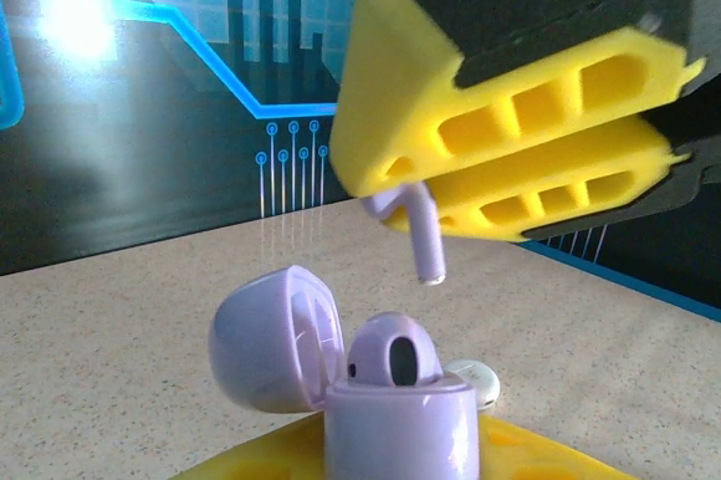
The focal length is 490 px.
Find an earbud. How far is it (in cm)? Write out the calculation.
Pixel: (393, 353)
Edge pixels: (351, 349), (434, 349)
Size in the image = 434 - 351 = 83 px
True size ≈ 1.1 cm
Depth = focal length × true size / size in the image = 490 × 1.1 / 83 = 6.5 cm
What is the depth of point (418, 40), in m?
0.076
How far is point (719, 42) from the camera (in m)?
0.072
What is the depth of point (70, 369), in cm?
36.8
